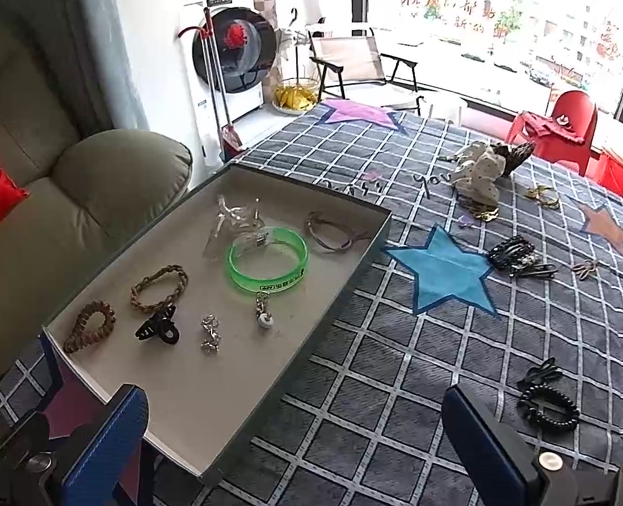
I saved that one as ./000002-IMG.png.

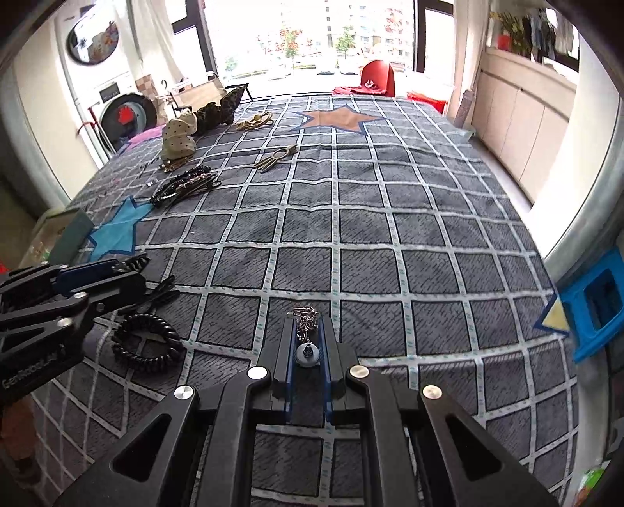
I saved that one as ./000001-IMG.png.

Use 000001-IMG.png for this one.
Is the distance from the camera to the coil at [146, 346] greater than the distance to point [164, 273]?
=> no
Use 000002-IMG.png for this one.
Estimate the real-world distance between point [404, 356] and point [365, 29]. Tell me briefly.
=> Going straight from point [404, 356] to point [365, 29] covers 200.7 cm.
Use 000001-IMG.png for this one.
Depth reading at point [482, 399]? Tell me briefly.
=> The image puts point [482, 399] at a depth of 9.2 cm.
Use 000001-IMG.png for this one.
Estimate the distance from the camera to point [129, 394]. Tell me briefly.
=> Along the camera's viewing axis, point [129, 394] is 10.9 cm out.
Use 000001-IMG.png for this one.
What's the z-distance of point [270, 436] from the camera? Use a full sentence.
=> As far as I can tell, point [270, 436] is 9.7 cm from the camera.
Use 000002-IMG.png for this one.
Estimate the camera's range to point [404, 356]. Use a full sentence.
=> Seen from the camera, point [404, 356] lies at a depth of 26.4 cm.
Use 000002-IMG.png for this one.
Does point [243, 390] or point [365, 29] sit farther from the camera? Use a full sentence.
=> Depth comparison of point [243, 390] and point [365, 29]: the farther is point [365, 29].
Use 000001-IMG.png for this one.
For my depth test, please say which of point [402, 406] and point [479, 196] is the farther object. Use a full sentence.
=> Looking at point [402, 406] and point [479, 196], the one further back is point [479, 196].
